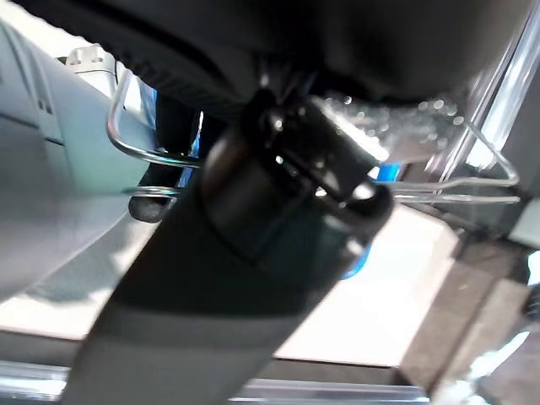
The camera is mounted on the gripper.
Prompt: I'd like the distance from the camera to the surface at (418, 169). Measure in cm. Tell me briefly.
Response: Roughly 58.7 centimeters.

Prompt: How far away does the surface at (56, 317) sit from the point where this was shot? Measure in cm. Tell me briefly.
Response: Its depth is about 55.1 centimeters.

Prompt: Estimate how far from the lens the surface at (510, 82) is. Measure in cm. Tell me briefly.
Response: 48.7 centimeters.

